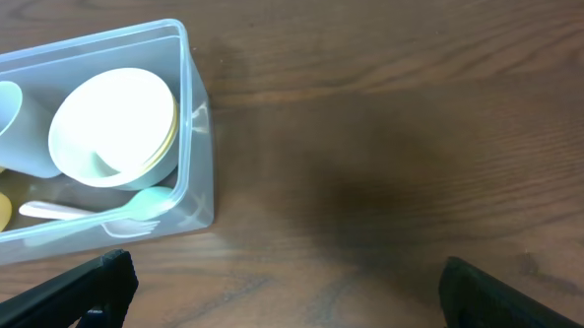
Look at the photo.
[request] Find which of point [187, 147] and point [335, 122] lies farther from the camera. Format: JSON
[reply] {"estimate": "point [335, 122]"}
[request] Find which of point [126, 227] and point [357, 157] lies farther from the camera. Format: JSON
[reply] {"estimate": "point [357, 157]"}
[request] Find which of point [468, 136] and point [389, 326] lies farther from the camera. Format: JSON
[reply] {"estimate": "point [468, 136]"}
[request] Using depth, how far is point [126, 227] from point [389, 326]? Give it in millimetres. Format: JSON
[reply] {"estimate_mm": 216}
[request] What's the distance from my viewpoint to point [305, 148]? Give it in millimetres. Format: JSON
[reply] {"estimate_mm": 327}
